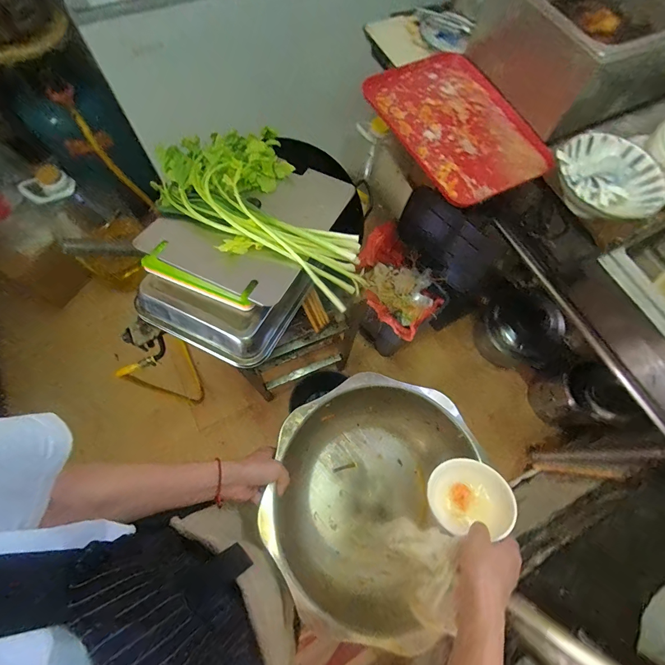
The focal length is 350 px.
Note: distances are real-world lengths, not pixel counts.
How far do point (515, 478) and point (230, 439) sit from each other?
3.571ft

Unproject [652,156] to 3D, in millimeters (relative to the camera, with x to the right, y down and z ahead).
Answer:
(608, -335, 655)

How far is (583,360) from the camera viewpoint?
4.055ft

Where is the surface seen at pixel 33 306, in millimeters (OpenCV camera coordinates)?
(-992, -85, 1146)

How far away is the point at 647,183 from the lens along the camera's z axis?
0.642 m

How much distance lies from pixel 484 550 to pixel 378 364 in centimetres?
108.8

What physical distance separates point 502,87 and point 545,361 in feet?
3.185

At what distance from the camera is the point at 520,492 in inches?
47.44

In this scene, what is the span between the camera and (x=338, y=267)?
0.580 m

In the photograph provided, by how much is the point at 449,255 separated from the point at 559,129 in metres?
0.417

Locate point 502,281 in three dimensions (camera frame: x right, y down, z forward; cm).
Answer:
(70.8, -21.1, 143.5)

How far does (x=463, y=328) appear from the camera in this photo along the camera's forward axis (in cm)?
151.3

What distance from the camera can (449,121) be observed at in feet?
2.351

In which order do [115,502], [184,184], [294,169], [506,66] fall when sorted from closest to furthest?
[115,502], [184,184], [294,169], [506,66]

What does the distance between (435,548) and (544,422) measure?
1.127 metres

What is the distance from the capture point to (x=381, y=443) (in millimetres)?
670

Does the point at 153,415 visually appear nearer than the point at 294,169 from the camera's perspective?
No

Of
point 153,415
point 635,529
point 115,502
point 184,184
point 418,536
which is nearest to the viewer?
point 115,502

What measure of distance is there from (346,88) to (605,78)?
0.700 metres

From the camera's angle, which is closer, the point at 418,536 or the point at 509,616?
the point at 418,536

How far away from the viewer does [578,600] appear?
0.852 m

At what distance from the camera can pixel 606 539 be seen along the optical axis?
3.044 ft

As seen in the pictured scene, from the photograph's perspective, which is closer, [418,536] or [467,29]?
[418,536]
